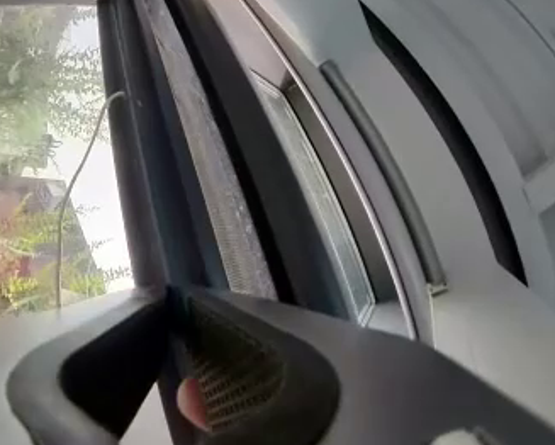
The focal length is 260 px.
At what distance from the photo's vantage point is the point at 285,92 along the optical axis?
0.851 meters

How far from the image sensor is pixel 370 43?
2.424ft

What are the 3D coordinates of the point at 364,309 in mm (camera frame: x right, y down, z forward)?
(242, 239, 750)

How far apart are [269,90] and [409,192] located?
518mm

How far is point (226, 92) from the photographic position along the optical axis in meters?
0.193

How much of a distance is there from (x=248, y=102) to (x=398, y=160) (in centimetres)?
67.0

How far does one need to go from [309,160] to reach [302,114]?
17.1 centimetres

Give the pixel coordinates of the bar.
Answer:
(140, 152)

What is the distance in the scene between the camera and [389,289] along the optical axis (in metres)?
0.768

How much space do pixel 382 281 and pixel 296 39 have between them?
0.703m

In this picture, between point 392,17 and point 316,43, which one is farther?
point 392,17

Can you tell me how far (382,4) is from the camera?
0.797 metres

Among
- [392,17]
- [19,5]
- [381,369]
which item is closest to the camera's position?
[381,369]

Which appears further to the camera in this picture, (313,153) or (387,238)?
(313,153)

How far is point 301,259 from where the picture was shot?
7.16 inches

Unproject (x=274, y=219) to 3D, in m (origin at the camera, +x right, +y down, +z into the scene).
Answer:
(-0.002, -0.002, 0.179)

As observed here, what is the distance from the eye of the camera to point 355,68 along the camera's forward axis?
76.7cm

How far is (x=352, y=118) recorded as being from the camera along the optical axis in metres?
0.765
